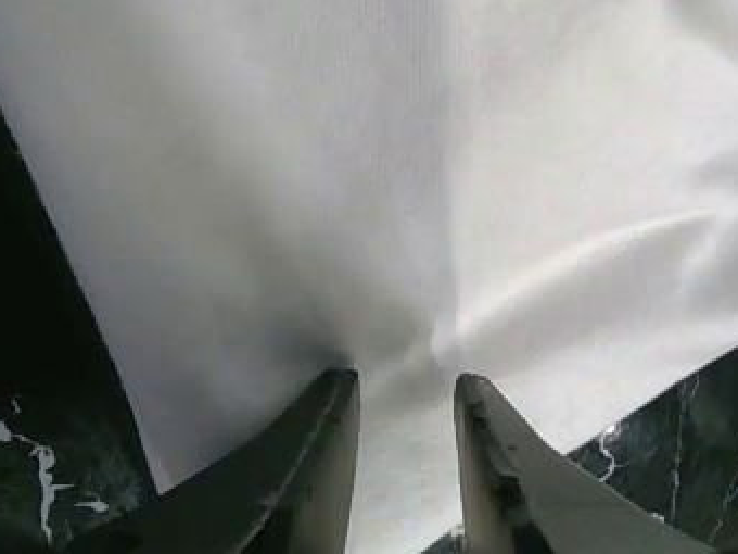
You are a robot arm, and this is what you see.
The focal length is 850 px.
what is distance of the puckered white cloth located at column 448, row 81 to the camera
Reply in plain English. The estimated depth of the puckered white cloth located at column 448, row 81 from the camera is 137 mm.
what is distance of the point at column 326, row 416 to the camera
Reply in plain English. The estimated depth of the point at column 326, row 416 from the camera is 122 mm.
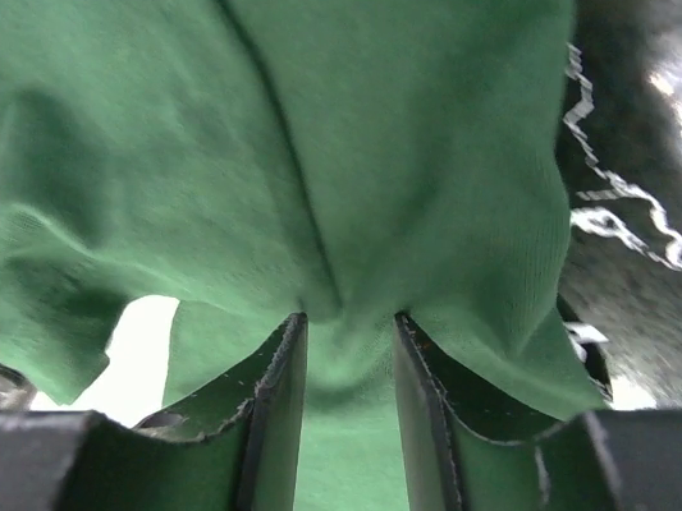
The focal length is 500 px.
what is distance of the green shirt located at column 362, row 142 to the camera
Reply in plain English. The estimated depth of the green shirt located at column 362, row 142 from the camera is 124 mm.
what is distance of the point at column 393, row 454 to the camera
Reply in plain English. The estimated depth of the point at column 393, row 454 from the camera is 191 mm.
